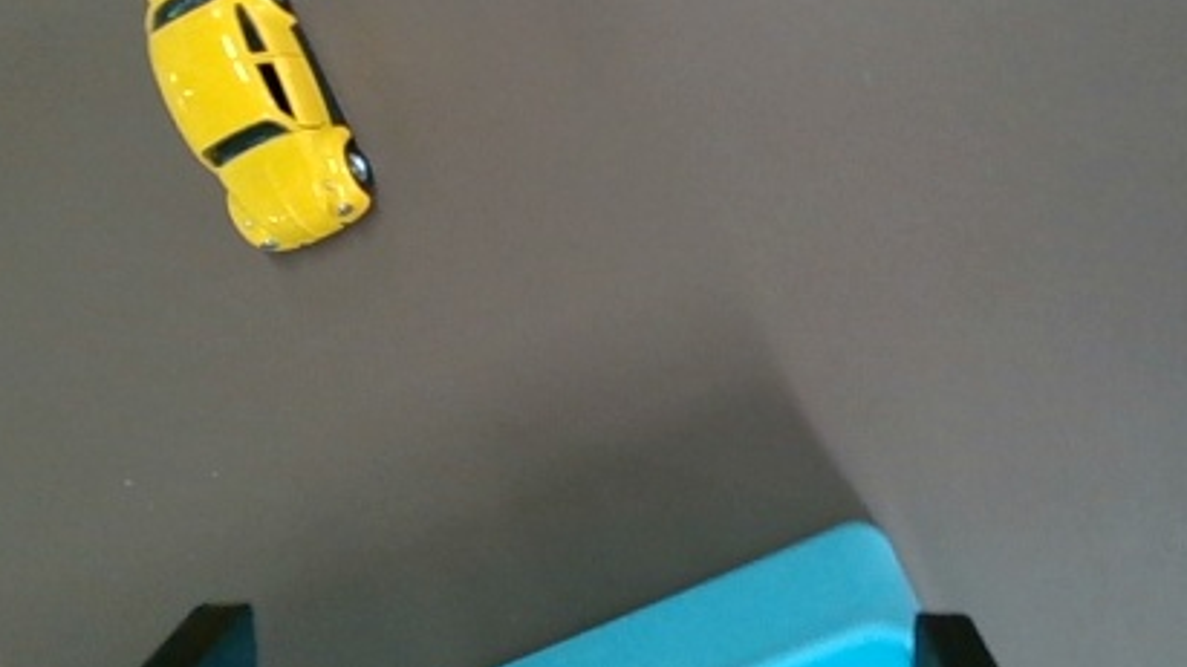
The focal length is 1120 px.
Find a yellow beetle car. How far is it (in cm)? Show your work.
Position in the image: (241, 82)
Edges: (179, 127), (312, 63)
Size in pixels = √((312 − 179)² + (127 − 63)²) = 148 px
Actual size ≈ 4.7 cm
Depth = focal length × actual size ÷ size in pixels = 1120 × 4.7 ÷ 148 = 35.6 cm
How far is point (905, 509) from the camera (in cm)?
38.5
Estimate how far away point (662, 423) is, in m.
0.392
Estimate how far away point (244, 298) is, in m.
0.407
